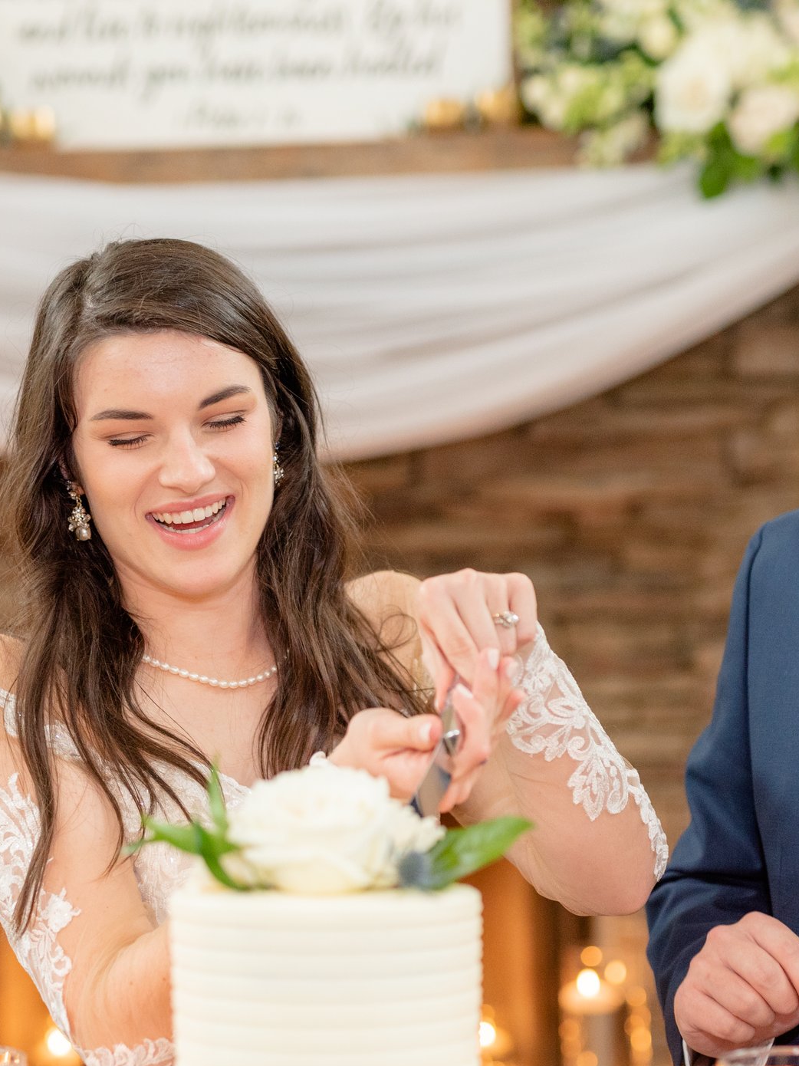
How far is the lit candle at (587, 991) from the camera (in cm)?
453.9
